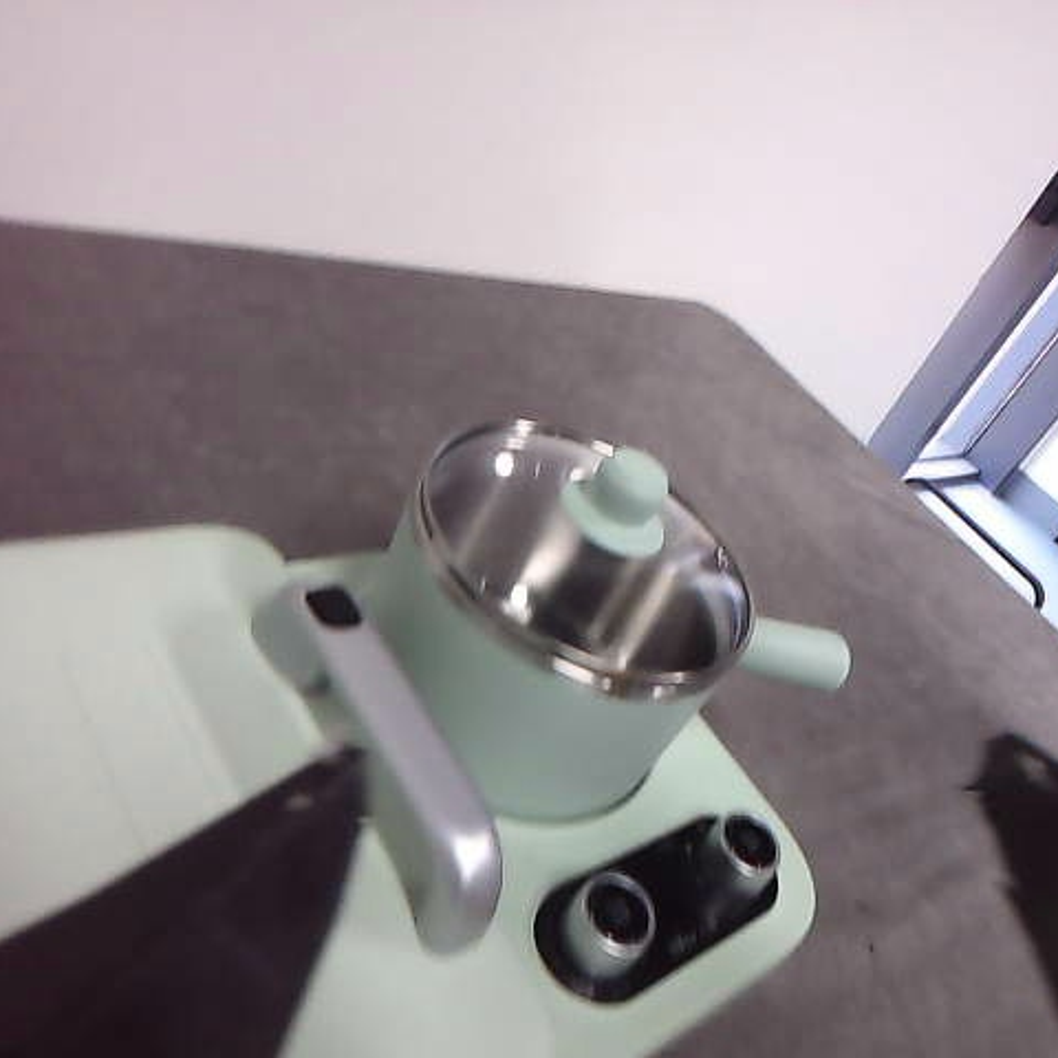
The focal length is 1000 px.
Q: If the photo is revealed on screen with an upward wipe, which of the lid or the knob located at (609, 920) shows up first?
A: the knob
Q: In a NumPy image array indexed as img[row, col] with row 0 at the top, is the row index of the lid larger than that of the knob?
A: no
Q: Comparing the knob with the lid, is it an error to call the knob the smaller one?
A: no
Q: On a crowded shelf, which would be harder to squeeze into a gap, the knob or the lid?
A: the lid
